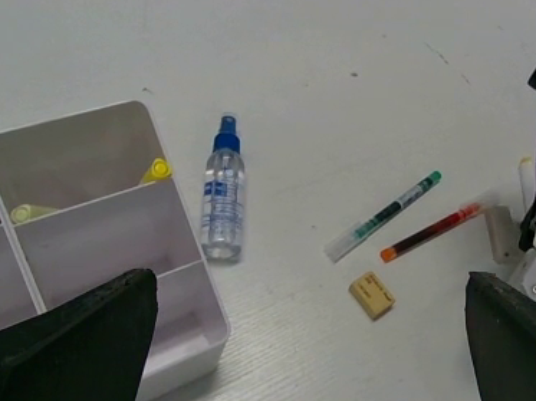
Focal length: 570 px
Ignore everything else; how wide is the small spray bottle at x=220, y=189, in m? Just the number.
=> 0.034
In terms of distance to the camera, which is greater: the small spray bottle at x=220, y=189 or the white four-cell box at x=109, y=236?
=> small spray bottle
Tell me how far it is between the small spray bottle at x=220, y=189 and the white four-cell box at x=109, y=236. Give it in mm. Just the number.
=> 113
